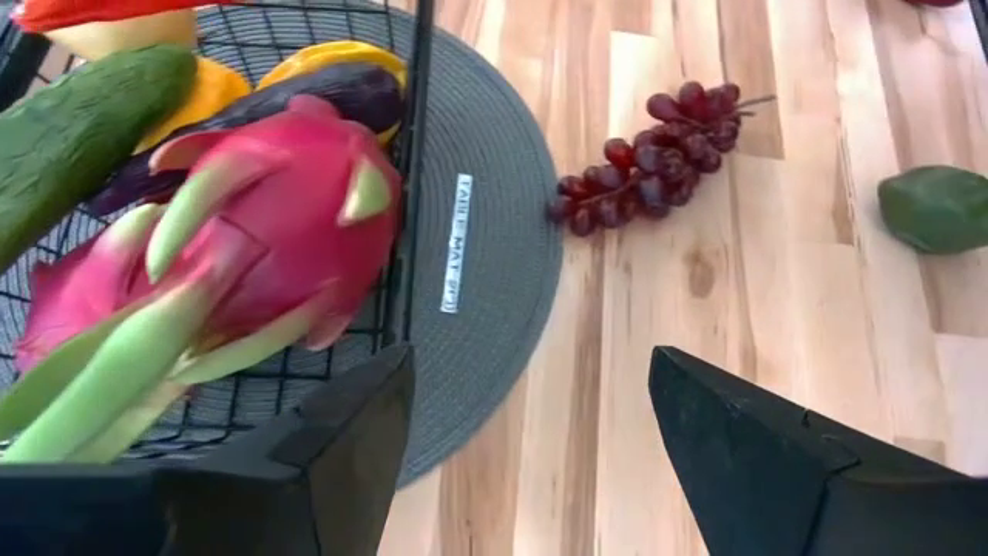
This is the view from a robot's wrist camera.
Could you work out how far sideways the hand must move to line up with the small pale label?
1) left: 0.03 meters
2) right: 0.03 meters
1)

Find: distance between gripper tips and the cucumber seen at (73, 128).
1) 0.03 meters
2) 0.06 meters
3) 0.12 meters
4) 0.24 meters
4)

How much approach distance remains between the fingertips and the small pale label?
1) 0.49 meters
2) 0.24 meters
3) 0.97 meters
2)

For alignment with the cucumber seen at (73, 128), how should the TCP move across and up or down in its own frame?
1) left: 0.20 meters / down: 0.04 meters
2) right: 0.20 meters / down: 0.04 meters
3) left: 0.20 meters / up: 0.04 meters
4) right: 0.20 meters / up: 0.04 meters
3)

